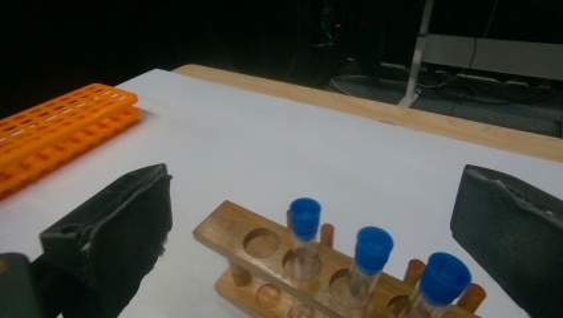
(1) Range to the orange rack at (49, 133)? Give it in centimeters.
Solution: approx. 39 centimeters
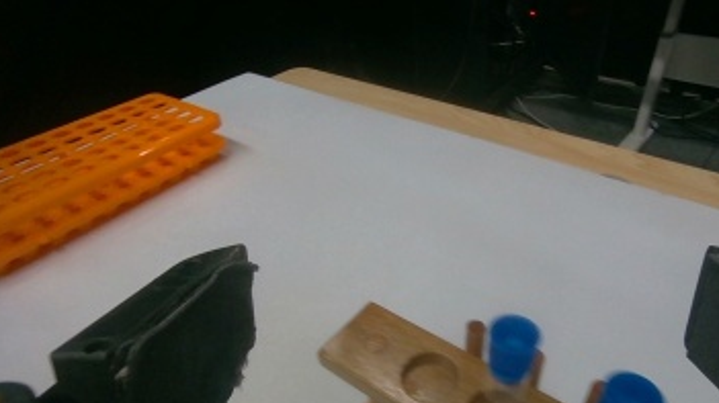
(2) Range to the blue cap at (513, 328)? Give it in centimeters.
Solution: approx. 14 centimeters
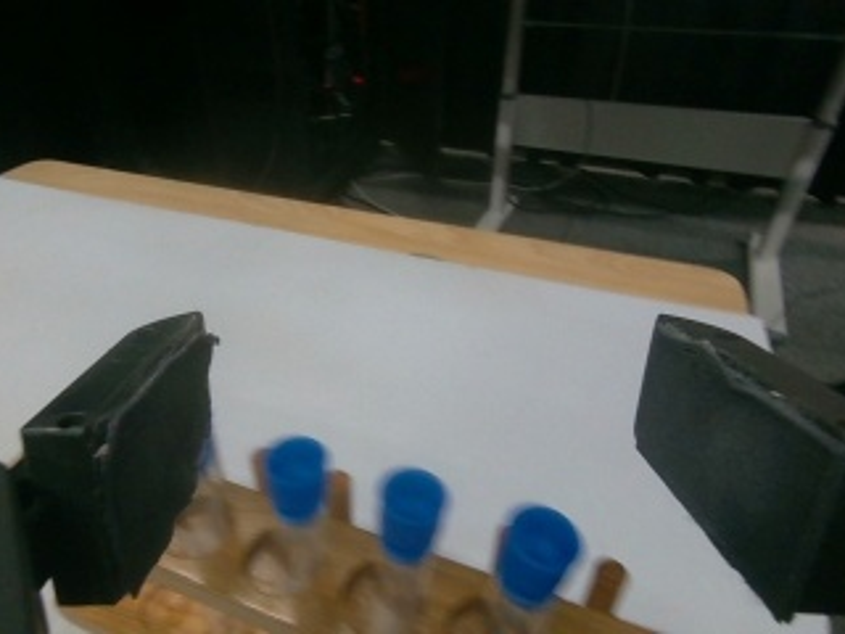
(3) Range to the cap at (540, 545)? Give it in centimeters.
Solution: approx. 12 centimeters
